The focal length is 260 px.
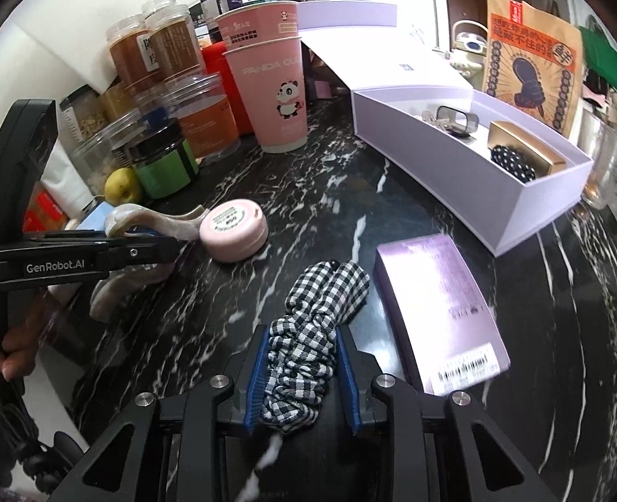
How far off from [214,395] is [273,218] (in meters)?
0.155

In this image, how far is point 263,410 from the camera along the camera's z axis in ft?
0.296

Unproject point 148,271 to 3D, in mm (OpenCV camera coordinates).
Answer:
(-114, 13, 156)

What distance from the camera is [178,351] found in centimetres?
13.4

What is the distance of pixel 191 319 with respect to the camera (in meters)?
0.149

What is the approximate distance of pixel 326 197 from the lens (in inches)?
8.31

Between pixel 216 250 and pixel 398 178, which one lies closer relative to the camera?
pixel 216 250

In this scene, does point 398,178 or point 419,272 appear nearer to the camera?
point 419,272

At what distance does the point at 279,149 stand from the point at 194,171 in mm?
104

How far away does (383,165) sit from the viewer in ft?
0.776

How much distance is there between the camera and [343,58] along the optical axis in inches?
10.89

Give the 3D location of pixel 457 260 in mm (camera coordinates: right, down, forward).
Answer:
(87, 4, 131)

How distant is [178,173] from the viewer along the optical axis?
0.816 feet

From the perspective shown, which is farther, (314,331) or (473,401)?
(314,331)

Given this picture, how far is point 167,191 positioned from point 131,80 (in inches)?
6.90

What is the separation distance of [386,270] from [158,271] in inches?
6.07

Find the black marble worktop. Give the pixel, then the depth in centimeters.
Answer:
[308,189], 22.4 centimeters

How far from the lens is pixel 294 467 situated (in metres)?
0.085
